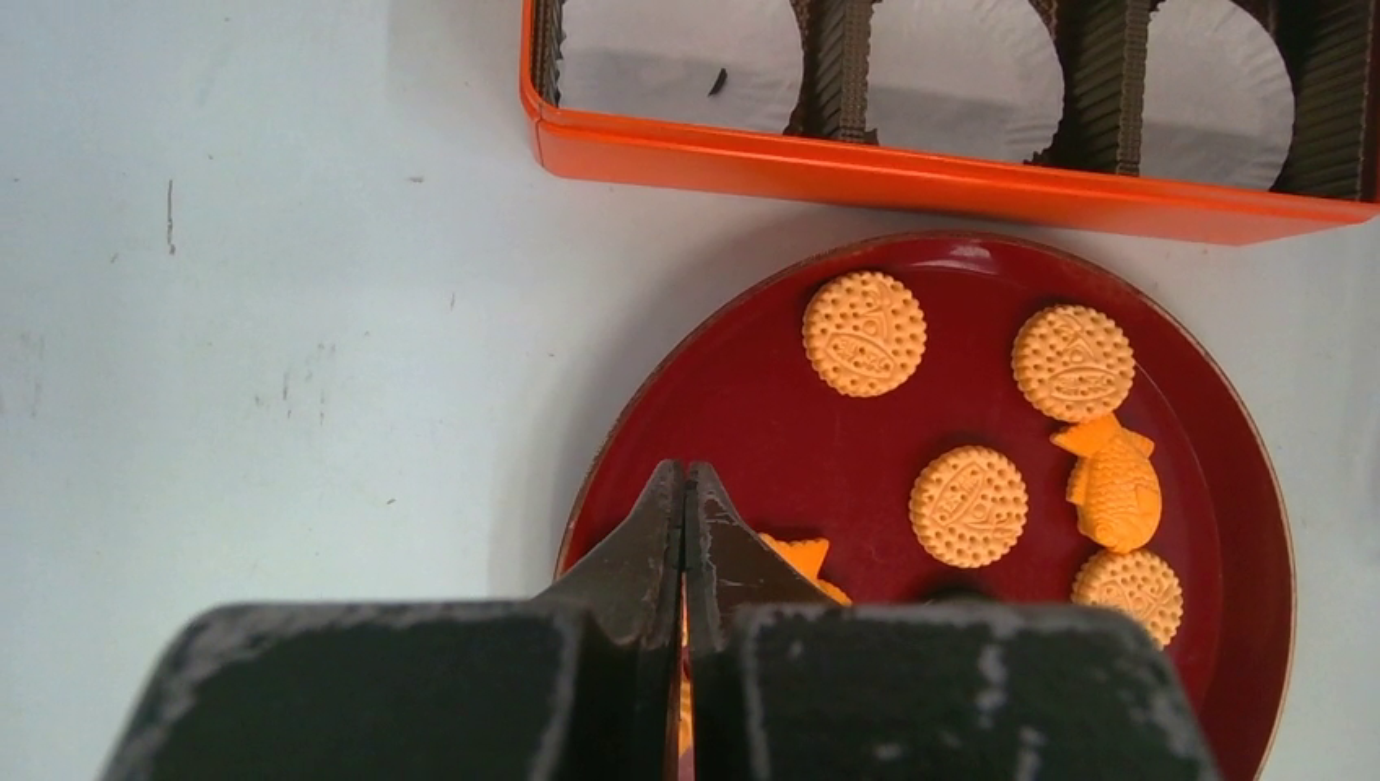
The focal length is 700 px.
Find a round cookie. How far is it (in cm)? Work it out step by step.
Pixel: (864, 318)
Opposite edges: (837, 278), (892, 388)
Span in pixels = √((892 - 837)² + (388 - 278)²) = 123 px
True span ≈ 4.7 cm
Depth = focal length × true span / span in pixels = 700 × 4.7 / 123 = 26.7 cm
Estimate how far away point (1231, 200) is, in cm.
24.3
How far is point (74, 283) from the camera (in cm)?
23.7
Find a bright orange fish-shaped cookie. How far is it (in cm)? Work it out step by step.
Pixel: (1113, 484)
Opposite edges: (1096, 419), (1132, 549)
Span in pixels = √((1132 - 1096)² + (549 - 419)²) = 135 px
True span ≈ 5.4 cm
Depth = focal length × true span / span in pixels = 700 × 5.4 / 135 = 28.0 cm
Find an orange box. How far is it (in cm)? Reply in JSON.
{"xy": [606, 147], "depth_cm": 21.9}
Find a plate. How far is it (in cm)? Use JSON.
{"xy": [817, 454], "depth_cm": 27.4}
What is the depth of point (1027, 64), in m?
0.273
